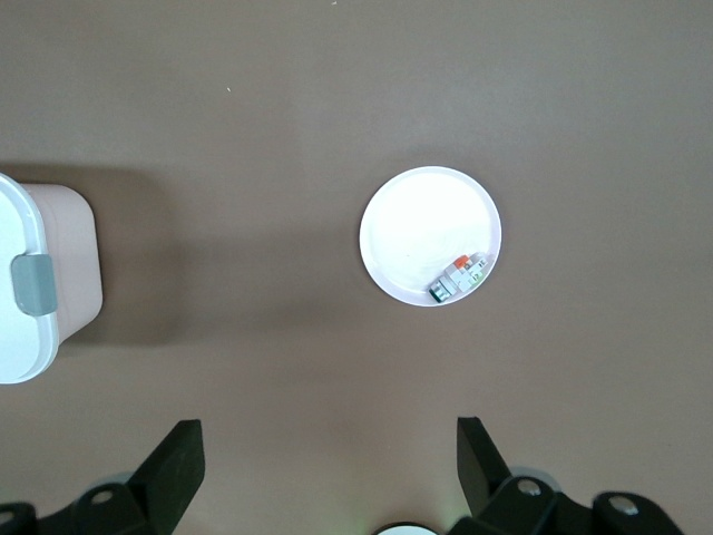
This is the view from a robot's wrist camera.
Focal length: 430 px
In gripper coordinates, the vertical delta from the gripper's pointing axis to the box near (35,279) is 0.7 in up.
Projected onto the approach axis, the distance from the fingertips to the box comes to 11.3 in.
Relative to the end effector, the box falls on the left.
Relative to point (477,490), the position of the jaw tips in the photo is higher.
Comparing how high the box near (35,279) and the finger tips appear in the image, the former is higher.
